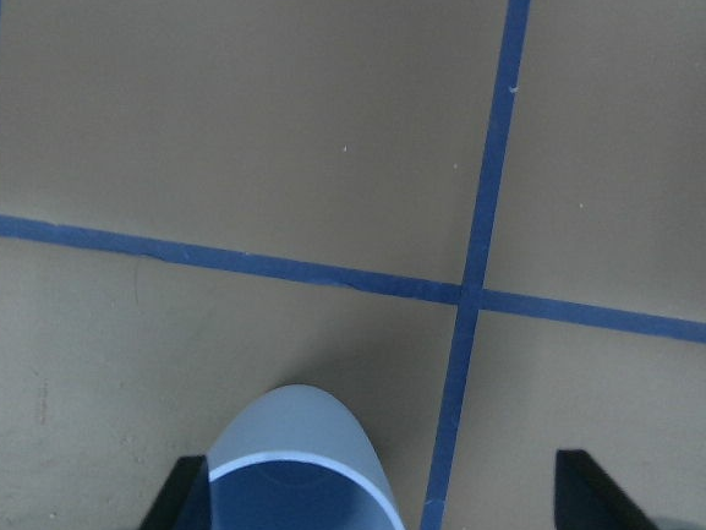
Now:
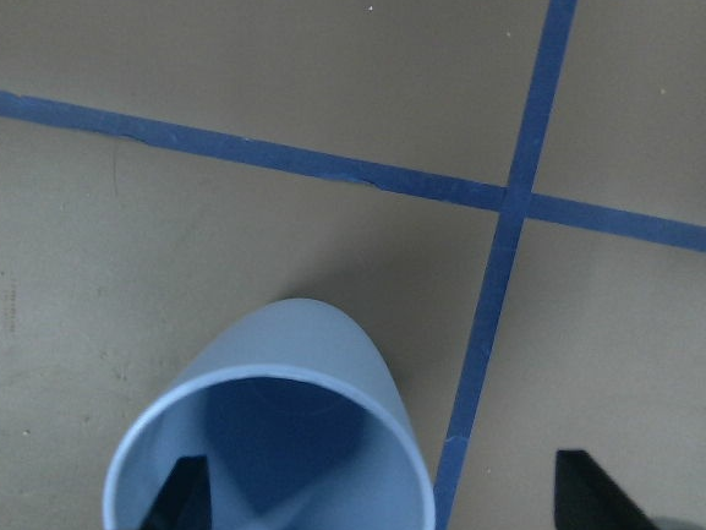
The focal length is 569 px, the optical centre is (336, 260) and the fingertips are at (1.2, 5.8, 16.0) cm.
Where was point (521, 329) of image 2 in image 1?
[483, 403]
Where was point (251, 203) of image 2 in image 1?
[251, 306]
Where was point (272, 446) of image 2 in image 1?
[275, 517]
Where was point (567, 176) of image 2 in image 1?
[511, 275]
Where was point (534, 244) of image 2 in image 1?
[488, 331]
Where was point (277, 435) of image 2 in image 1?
[278, 507]
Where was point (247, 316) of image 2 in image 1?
[250, 403]
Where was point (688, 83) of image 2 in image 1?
[600, 199]
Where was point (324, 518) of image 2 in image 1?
out of view
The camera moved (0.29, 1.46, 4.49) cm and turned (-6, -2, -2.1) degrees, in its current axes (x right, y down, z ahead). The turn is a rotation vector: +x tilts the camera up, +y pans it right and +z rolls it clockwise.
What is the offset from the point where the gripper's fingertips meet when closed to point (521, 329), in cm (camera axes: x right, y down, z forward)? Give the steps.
Same point in image 1: (483, 403)
Lens distortion: small
Corrected for the turn = (483, 403) rotated by (6, 2, 2.1) degrees = (497, 348)
Shift in x = 497 - 521 = -24 px
Pixels from centre = 497 - 336 = 161 px
Depth = (focal length * move right - pixels from centre * move ahead) / shift = (569 * 0.29 - 161 * 4.49) / (-24) = (165.01 - 722.89) / (-24) = -557.88 / (-24) = 23.2 cm
Right of the camera = (x - centre x) * depth / focal length = (521 - 336) * 23.2 / 569 = 7.5 cm
Down from the camera = (y - centre y) * depth / focal length = (329 - 260) * 23.2 / 569 = 2.8 cm
From the fingertips = (right, down, depth) - fingertips = (7.5, 2.8, 23.2) - (1.2, 5.8, 16.0) = (6.3, -3.0, 7.2) cm
Would closing now pinch that exact spot? no
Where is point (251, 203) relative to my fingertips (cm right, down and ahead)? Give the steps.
Same point in image 1: (251, 306)
Lens distortion: small
Corrected for the turn = (251, 306) rotated by (6, 2, 2.1) degrees = (271, 243)
Shift in y = 243 - 203 = 40 px
Pixels from centre = 243 - 260 = -17 px
Depth = (focal length * move down - pixels from centre * move ahead) / shift = (569 * 1.46 - (-17) * 4.49) / 40 = (830.74 - (-76.33)) / 40 = 907.07 / 40 = 22.7 cm
Right of the camera = (x - centre x) * depth / focal length = (251 - 336) * 22.7 / 569 = -3.4 cm
Down from the camera = (y - centre y) * depth / focal length = (203 - 260) * 22.7 / 569 = -2.3 cm
From the fingertips = (right, down, depth) - fingertips = (-3.4, -2.3, 22.7) - (1.2, 5.8, 16.0) = (-4.6, -8.1, 6.7) cm
Would closing now pinch that exact spot? no
